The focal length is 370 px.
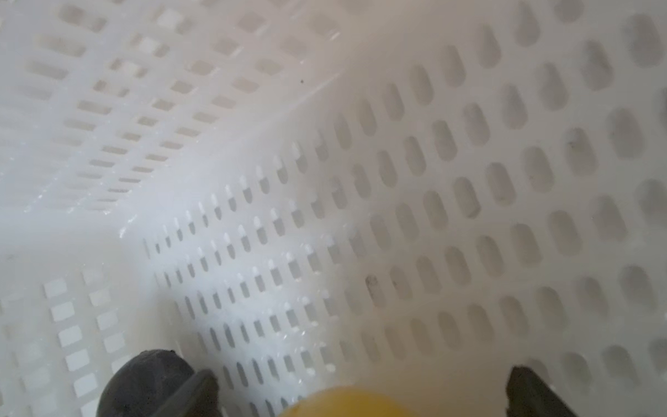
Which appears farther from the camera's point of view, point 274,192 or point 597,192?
point 274,192

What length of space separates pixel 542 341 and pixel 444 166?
0.164 feet

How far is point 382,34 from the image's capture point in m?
0.10

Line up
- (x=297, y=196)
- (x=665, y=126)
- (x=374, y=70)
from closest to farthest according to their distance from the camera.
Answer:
(x=665, y=126), (x=374, y=70), (x=297, y=196)

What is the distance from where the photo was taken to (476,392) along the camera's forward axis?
0.11 meters

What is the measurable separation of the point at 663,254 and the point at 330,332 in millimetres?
98

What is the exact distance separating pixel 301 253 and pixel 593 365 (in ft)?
0.30

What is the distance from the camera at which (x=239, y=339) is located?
16.3 centimetres

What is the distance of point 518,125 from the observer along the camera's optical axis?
8.9 cm

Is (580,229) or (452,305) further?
(452,305)

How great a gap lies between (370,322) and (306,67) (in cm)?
8.1

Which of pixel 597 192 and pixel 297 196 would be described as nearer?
pixel 597 192

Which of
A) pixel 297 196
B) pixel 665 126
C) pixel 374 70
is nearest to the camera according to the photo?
pixel 665 126

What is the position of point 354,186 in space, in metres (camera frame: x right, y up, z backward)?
(0.007, 0.007, -0.119)

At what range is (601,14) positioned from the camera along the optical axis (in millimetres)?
75

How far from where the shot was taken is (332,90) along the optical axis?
0.12 metres

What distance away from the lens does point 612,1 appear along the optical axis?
7.4 cm

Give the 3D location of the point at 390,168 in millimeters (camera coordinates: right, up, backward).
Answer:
(18, 12, -111)

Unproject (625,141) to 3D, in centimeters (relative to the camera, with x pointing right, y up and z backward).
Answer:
(6.6, 1.4, -7.8)

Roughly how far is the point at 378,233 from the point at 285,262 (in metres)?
0.04

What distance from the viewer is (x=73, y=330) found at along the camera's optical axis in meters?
0.18

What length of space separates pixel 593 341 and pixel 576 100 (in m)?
0.06

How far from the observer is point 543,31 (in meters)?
0.08
